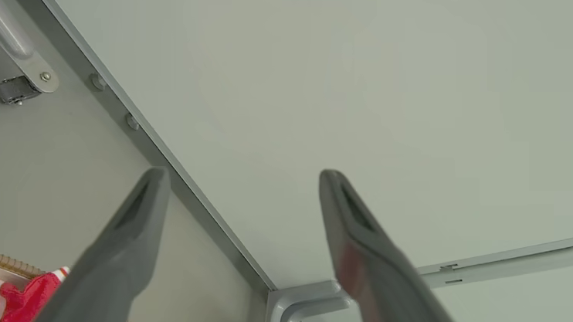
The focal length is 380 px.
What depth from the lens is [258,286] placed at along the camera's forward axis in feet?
3.38

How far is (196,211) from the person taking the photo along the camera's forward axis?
34.56 inches

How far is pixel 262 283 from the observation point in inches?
41.75

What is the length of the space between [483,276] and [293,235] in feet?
1.38

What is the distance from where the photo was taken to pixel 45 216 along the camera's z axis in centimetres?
52.2

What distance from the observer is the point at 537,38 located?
1.786 ft

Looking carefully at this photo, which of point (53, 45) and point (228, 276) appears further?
point (228, 276)

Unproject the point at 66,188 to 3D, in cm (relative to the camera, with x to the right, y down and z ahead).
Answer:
(-35.5, 4.5, 56.8)

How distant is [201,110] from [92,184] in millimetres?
232

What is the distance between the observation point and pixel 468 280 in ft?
2.90

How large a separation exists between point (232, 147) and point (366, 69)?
0.27m

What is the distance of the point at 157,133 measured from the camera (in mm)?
701

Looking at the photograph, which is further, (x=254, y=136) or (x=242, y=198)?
(x=242, y=198)

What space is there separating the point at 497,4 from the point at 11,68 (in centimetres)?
67.2

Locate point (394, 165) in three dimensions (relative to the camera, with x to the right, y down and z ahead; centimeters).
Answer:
(19.1, 0.8, 70.5)

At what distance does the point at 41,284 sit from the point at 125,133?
17.56 inches

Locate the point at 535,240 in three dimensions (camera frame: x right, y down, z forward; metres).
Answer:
(0.485, 0.156, 0.797)

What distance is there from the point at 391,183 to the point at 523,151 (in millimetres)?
211

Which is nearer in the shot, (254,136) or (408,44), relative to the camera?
(408,44)

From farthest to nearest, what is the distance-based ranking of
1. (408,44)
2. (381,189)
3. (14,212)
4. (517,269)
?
(517,269)
(381,189)
(408,44)
(14,212)

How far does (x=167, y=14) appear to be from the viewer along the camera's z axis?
55.9 centimetres

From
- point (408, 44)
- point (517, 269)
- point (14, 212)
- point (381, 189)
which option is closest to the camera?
point (14, 212)

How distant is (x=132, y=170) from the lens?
0.72m
